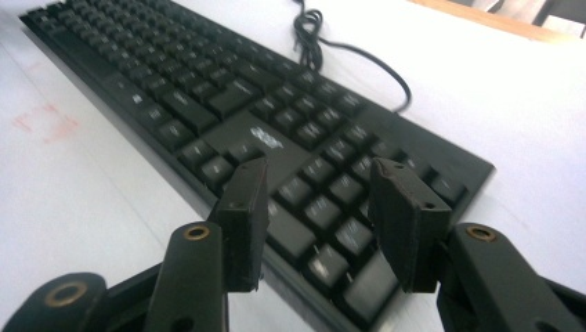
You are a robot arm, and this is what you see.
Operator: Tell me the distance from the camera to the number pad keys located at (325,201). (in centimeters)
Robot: Around 15.2 centimetres.
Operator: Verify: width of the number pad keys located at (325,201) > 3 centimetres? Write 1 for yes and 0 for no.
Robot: 0
